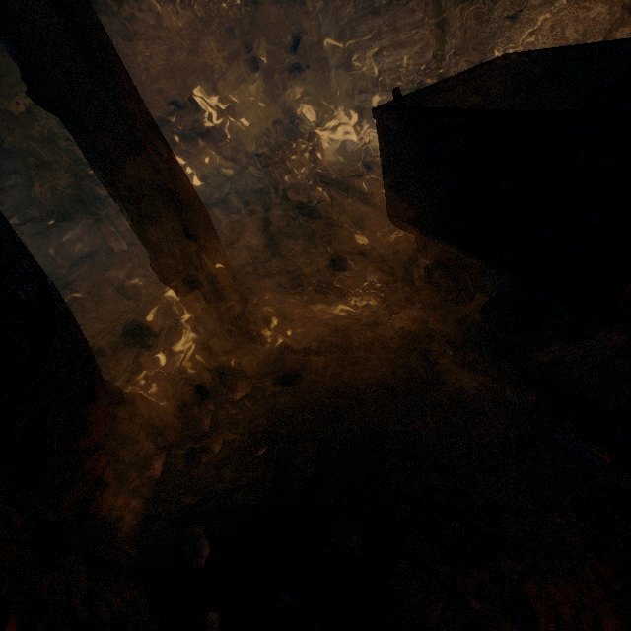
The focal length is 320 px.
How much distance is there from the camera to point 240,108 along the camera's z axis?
630 cm

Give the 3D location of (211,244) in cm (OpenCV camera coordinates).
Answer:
(-88, -61, 267)

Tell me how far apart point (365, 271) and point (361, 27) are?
16.5 ft

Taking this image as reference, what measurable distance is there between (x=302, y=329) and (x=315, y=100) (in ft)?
21.0

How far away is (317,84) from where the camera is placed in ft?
22.5

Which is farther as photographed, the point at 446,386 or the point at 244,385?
the point at 244,385

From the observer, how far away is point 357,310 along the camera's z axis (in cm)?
292

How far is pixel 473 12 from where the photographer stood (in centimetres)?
364

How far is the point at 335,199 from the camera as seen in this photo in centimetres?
478

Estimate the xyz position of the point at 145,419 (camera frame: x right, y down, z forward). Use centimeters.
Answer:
(-124, 76, 229)

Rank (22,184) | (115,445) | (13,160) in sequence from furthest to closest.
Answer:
(22,184) > (13,160) > (115,445)

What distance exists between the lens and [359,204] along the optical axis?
174 inches

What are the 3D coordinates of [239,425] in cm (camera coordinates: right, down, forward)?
(-58, 83, 239)

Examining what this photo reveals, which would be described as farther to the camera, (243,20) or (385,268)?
(243,20)

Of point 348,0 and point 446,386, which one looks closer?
point 446,386

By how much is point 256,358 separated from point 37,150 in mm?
5506

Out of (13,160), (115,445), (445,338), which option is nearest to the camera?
(115,445)

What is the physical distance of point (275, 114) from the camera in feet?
21.9

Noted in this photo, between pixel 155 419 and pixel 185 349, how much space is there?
35.6 inches

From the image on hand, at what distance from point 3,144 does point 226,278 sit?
18.0 feet

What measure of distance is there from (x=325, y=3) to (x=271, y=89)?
1696 mm

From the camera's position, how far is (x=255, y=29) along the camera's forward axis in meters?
5.83

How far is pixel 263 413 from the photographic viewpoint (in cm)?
229
